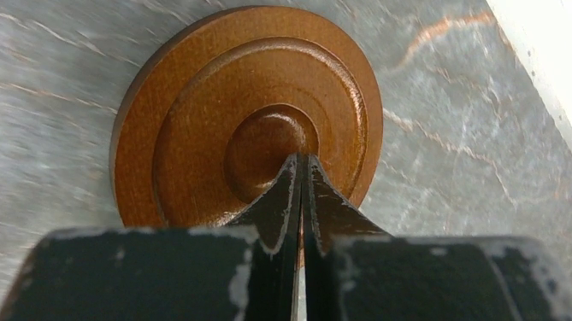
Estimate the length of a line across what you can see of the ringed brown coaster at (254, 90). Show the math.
Physical size ≈ 10.4 cm
Opposite edges: (112, 131), (379, 96)
Apparent size = √((379 − 112)² + (131 − 96)²) = 269 px
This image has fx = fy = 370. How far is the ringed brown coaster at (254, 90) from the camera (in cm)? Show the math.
Depth = focal length × physical size / apparent size = 370 × 10.4 / 269 = 14.3 cm
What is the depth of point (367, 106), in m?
0.161
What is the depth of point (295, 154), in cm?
14.3
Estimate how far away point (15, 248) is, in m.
0.108
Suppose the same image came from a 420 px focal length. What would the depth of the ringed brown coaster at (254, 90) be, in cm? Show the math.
Depth = focal length × physical size / apparent size = 420 × 10.4 / 269 = 16.2 cm
